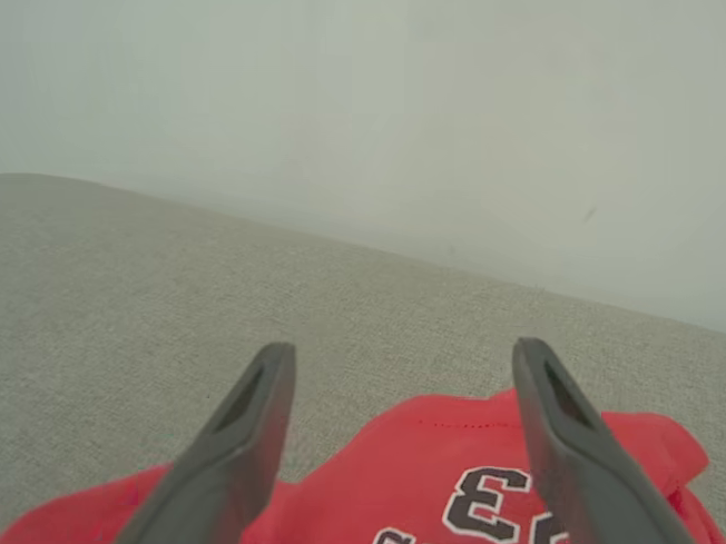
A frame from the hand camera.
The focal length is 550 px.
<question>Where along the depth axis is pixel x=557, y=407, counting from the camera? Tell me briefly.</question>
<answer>About 86mm from the camera.</answer>
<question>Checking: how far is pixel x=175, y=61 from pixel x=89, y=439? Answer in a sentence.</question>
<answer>The distance is about 463mm.</answer>
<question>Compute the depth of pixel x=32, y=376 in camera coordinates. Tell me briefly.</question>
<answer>Looks like 269mm.</answer>
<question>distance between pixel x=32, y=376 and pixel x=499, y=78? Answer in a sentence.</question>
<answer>I get 377mm.</answer>
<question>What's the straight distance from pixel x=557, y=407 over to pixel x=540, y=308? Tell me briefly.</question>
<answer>About 232mm, straight-line.</answer>
